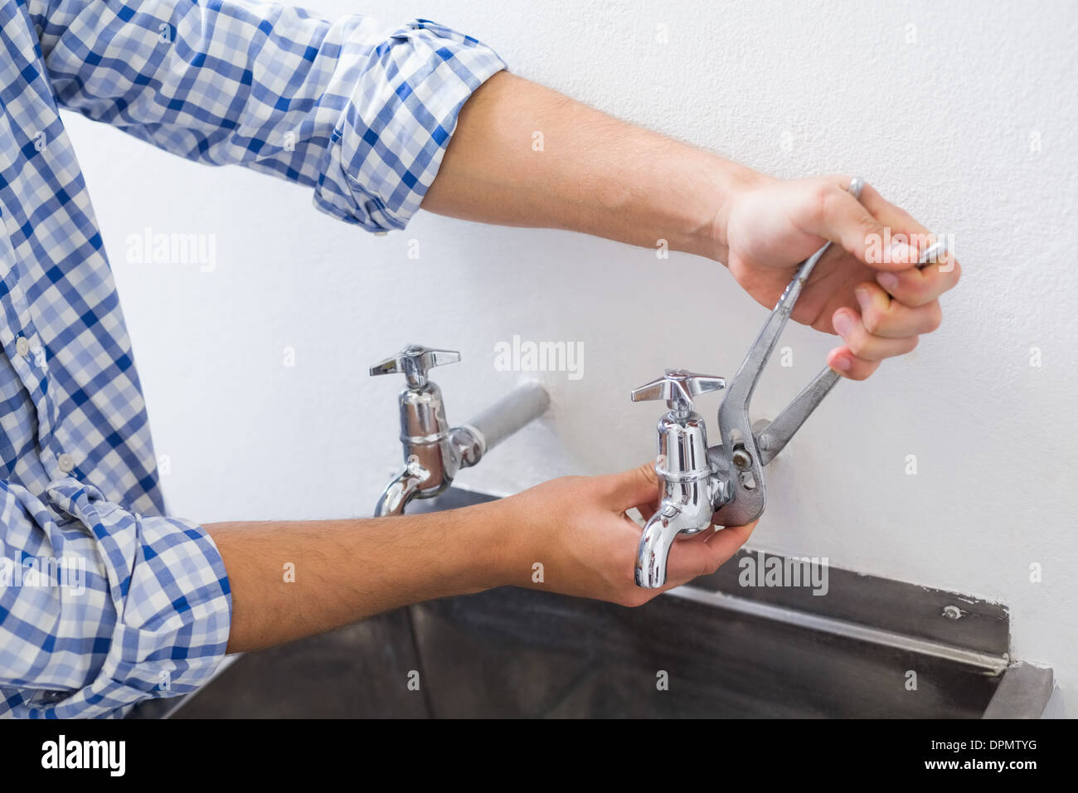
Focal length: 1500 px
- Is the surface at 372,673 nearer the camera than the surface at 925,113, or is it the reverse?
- The surface at 925,113.
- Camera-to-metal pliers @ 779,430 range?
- 37.2 inches.
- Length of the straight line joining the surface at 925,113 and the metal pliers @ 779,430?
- 8.5 inches.
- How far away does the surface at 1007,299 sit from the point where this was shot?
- 37.2 inches.
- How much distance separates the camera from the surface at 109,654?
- 35.6 inches.
